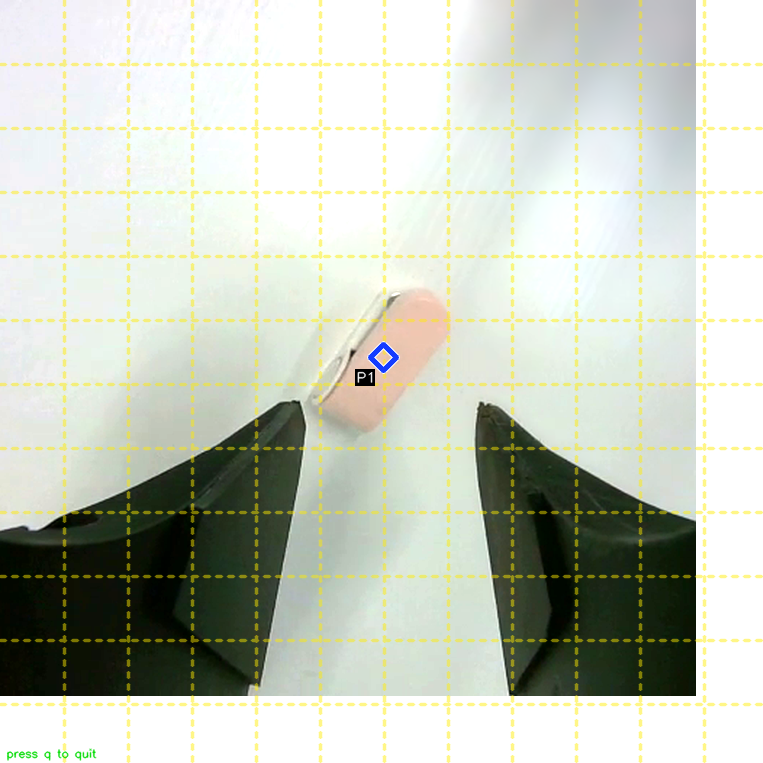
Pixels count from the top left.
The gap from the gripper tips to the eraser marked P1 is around 4.0 inches.
